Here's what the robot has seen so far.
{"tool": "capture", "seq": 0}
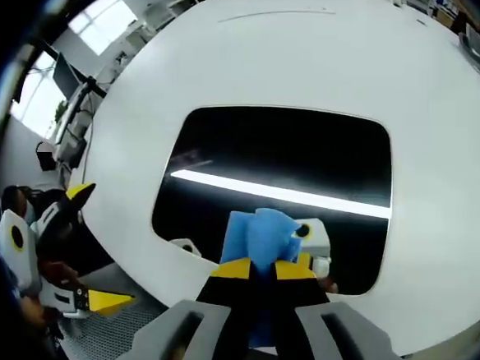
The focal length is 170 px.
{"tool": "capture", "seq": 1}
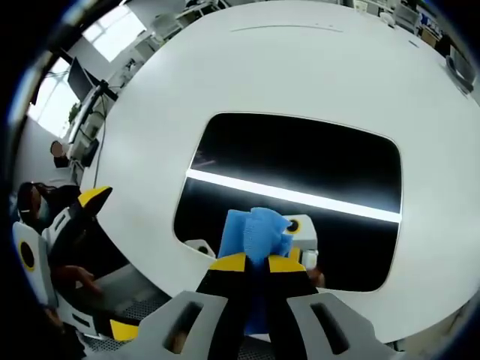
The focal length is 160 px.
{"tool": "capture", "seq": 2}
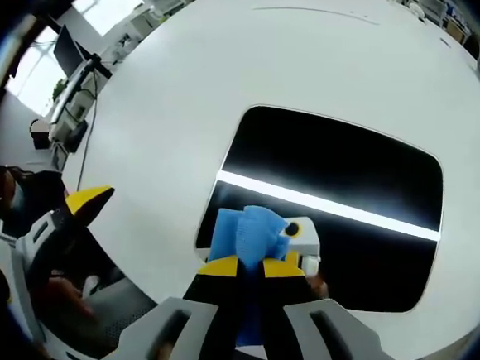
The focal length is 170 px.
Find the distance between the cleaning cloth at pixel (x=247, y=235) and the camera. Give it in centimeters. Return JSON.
{"value_cm": 11}

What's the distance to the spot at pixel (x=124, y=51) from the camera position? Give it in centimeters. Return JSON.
{"value_cm": 257}

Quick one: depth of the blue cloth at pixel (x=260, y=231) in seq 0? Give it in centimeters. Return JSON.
{"value_cm": 11}

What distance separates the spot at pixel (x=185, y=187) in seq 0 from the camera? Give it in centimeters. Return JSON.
{"value_cm": 17}

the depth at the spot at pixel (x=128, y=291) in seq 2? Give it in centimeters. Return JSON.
{"value_cm": 15}

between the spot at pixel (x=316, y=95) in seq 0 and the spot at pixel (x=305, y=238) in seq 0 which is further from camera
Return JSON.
{"value": "spot at pixel (x=316, y=95) in seq 0"}

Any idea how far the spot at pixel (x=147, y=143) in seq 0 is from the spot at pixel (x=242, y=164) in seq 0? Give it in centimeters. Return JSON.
{"value_cm": 16}

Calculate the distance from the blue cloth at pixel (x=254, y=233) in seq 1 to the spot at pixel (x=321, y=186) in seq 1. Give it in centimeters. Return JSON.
{"value_cm": 7}

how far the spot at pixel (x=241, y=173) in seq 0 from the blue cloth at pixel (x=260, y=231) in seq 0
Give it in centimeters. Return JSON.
{"value_cm": 6}

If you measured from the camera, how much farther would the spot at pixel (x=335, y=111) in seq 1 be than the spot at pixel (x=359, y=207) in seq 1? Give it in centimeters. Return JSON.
{"value_cm": 3}

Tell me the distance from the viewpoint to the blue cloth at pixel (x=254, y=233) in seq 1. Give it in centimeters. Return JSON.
{"value_cm": 11}

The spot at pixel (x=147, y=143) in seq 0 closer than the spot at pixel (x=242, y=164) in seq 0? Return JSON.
{"value": false}

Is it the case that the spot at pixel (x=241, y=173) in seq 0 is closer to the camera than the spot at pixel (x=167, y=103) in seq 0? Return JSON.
{"value": true}

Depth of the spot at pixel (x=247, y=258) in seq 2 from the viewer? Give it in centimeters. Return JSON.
{"value_cm": 10}

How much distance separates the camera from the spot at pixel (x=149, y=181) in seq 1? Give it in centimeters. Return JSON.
{"value_cm": 19}

